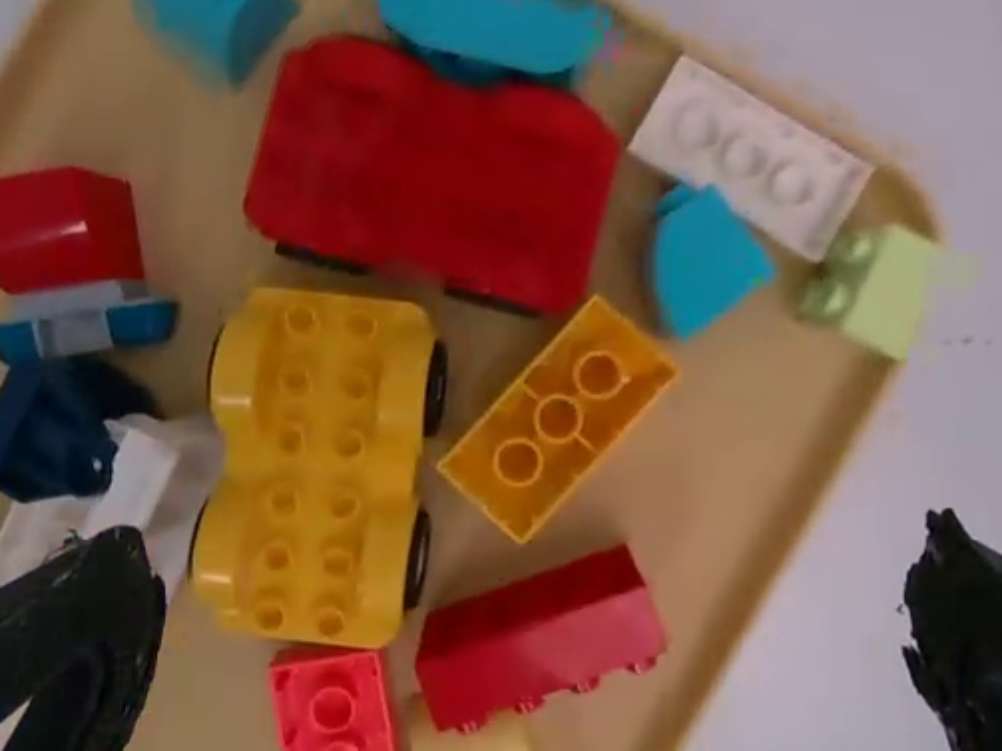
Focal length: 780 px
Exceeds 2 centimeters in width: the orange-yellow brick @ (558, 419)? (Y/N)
Y.
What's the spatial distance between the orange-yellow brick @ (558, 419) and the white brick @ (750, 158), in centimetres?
Approximately 9.4 centimeters.
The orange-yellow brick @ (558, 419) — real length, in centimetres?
Approximately 6.6 centimeters.
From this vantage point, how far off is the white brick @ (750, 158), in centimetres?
Approximately 22.7 centimeters.
